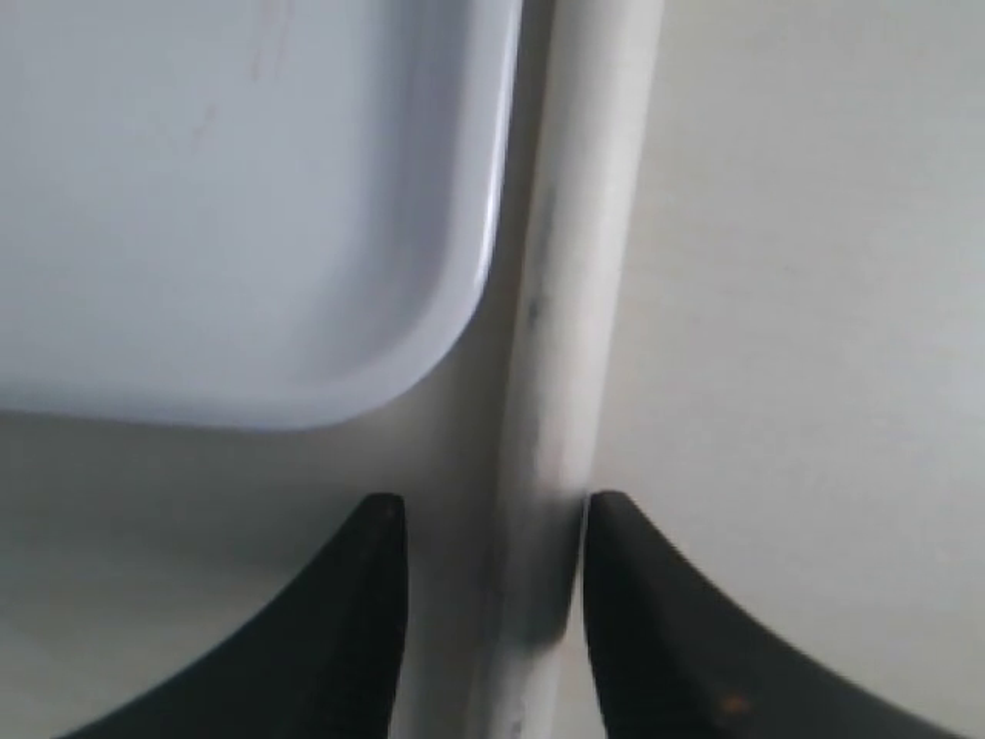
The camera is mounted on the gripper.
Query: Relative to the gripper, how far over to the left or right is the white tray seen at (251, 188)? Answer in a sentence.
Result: The side-to-side move that centers the gripper on the white tray is 0.036 m left.
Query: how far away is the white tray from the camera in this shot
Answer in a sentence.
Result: The camera is separated from the white tray by 0.110 m.
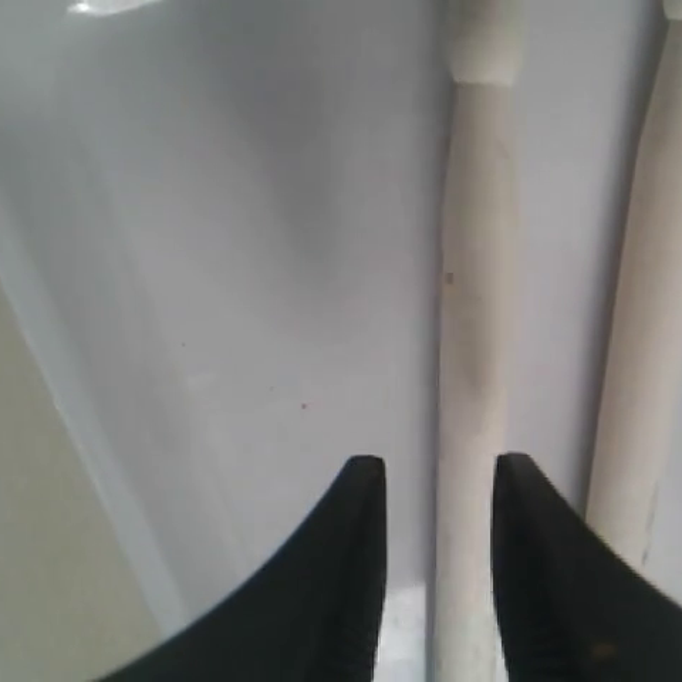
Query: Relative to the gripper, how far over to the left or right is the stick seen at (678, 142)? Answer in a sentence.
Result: The side-to-side move that centers the gripper on the stick seen at (678, 142) is 0.047 m right.
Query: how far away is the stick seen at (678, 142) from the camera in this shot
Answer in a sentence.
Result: The camera is separated from the stick seen at (678, 142) by 0.140 m.
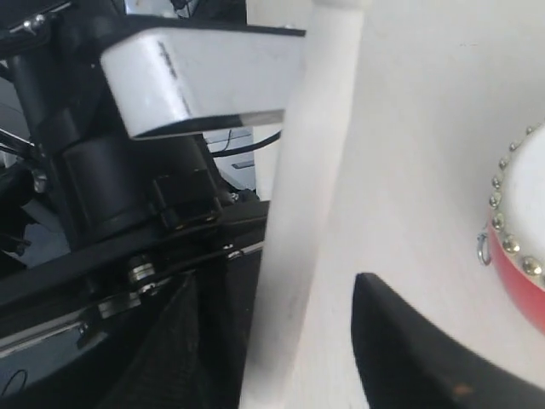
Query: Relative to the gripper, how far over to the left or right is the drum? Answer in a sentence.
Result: The side-to-side move that centers the gripper on the drum is 0.115 m right.
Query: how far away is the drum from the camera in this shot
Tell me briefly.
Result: The camera is separated from the drum by 0.203 m.
